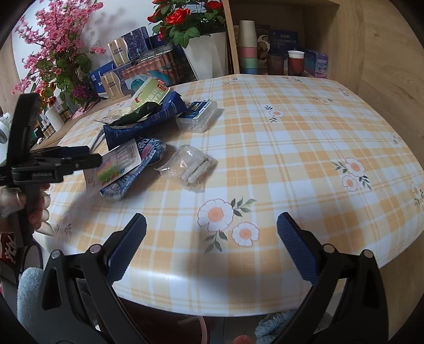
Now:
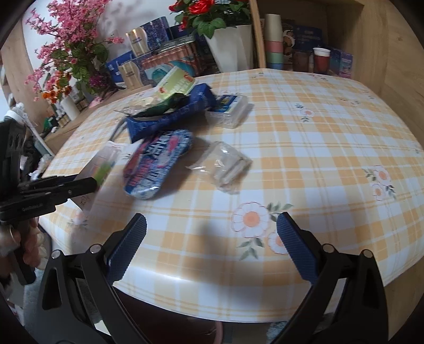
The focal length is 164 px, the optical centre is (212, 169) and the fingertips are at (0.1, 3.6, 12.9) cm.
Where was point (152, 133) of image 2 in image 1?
[127, 140]
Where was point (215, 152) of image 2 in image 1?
[182, 155]
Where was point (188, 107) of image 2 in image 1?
[159, 114]
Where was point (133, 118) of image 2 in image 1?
[110, 127]
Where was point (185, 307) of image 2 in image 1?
[159, 301]
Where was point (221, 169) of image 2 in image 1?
[186, 169]
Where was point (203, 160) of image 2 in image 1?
[170, 162]
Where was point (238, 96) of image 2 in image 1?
[207, 102]
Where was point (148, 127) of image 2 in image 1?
[123, 134]
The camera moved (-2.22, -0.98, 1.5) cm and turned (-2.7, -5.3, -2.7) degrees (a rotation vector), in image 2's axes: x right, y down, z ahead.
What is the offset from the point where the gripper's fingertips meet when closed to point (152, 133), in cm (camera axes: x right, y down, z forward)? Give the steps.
Same point in image 1: (127, 140)
Lens distortion: too large to triangulate
Depth by eye ≈ 23.1 cm
Right of the camera ≈ -9.0 cm
Down from the camera ≈ -5.5 cm
Offset = (right, down, depth) − fingertips = (-9.0, -5.5, 23.1) − (0.1, 3.6, 12.9) = (-9.1, -9.1, 10.2) cm
Between the fingers? no
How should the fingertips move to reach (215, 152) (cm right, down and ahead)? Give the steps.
Same point in image 1: (182, 155)
Lens distortion: small
With the camera's turn undone = (182, 155) rotated by (2.7, 5.3, 2.7) degrees = (198, 146)
Disparity in x = 198 − 215 = -17 px
Pixels from centre = 198 − 212 = -14 px
Depth = (focal length × move right − pixels from centre × move ahead) ÷ disparity = (164 × (-2.22) − (-14) × 1.5) ÷ (-17) = (-364.08 − (-21)) ÷ (-17) = -343.08 ÷ (-17) = 20.2 cm
Right of the camera = (x − centre x) × depth ÷ focal length = (215 − 212) × 20.2 ÷ 164 = 0.4 cm
Down from the camera = (y − centre y) × depth ÷ focal length = (152 − 169) × 20.2 ÷ 164 = -2.1 cm
Offset = (right, down, depth) − fingertips = (0.4, -2.1, 20.2) − (0.1, 3.6, 12.9) = (0.3, -5.7, 7.3) cm
Between the fingers? no
